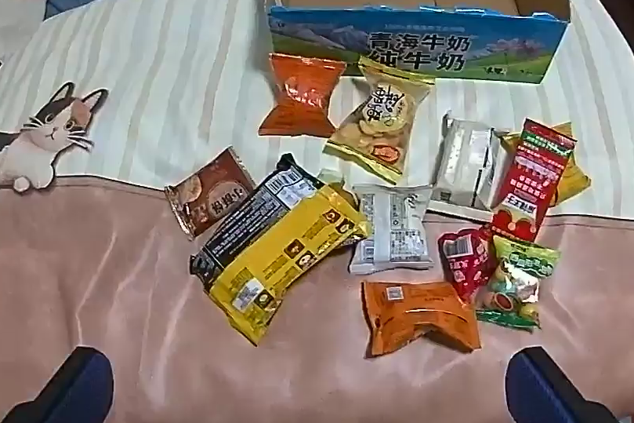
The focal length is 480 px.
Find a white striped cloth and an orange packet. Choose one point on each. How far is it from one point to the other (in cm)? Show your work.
White striped cloth: at (179, 56), depth ≈ 54.7 cm
Orange packet: at (305, 81), depth ≈ 49.1 cm
Difference in the image plane ≈ 16.0 cm
Depth difference = 54.7 - 49.1 = 5.6 cm
Total distance = √(difference in the image plane² + depth difference²) = √(16.0² + 5.6²) = 17.0 cm
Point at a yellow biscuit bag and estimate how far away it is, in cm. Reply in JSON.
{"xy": [371, 138], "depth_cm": 48.5}
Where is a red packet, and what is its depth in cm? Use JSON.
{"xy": [540, 159], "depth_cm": 43.7}
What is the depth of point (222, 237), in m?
0.452
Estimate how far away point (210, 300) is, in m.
0.441
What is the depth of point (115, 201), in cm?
46.5
